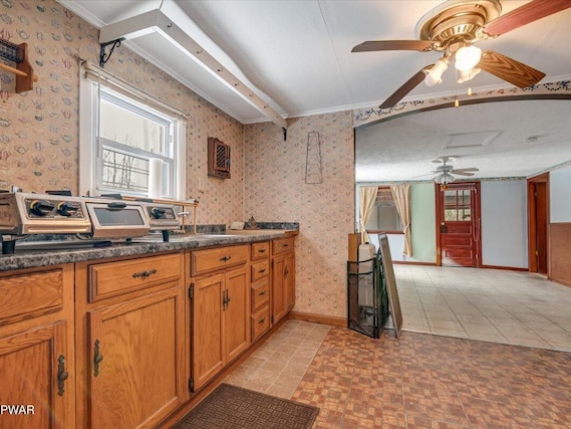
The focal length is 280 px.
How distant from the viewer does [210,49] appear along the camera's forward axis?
1937 millimetres

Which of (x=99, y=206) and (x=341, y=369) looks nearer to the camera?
(x=99, y=206)

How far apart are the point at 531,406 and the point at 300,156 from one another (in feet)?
8.80

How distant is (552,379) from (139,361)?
8.75 ft

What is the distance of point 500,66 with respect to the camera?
5.44ft

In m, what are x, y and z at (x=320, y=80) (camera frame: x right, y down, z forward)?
(0.31, -1.18, 2.50)

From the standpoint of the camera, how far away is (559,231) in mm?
5306

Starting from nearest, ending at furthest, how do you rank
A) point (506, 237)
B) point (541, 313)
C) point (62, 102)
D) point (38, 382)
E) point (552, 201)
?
point (38, 382) < point (62, 102) < point (541, 313) < point (552, 201) < point (506, 237)

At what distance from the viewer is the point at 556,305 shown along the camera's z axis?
12.6ft

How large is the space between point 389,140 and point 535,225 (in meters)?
4.68

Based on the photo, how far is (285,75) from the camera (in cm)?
241

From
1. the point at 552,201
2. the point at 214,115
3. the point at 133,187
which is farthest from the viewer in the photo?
the point at 552,201

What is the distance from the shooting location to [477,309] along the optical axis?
3.63 metres

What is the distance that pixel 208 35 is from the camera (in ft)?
6.14

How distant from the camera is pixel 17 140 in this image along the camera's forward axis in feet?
4.41

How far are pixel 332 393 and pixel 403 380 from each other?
54 cm

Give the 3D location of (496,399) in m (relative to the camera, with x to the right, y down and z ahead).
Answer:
(1.30, 1.14, 1.77)

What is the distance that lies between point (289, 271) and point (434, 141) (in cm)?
288

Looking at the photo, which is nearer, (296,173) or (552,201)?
(296,173)

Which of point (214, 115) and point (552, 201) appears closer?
point (214, 115)

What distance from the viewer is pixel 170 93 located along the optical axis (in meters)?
2.30

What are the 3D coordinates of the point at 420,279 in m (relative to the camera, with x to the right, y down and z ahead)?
(2.61, 1.26, 5.51)

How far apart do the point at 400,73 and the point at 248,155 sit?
5.98ft
